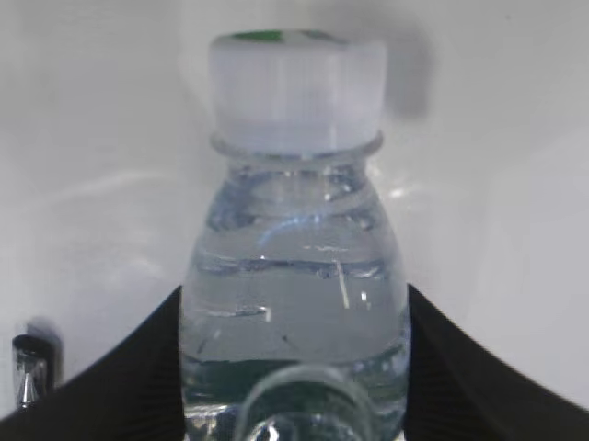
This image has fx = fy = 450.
**Question:** camera to the point at (434, 164) distance pls
Use meters. Return JSON.
**Answer:** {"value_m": 0.152}

**Question:** camera to the point at (44, 411) distance pls
Use meters. Return JSON.
**Answer:** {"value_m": 0.067}

**Question:** camera to the point at (199, 107) distance pls
Use meters. Return JSON.
**Answer:** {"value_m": 0.140}

**Question:** camera to the point at (60, 379) distance pls
Use meters. Return JSON.
**Answer:** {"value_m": 0.178}

**Question:** camera to the point at (79, 95) distance pls
Use meters. Return JSON.
**Answer:** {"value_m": 0.136}

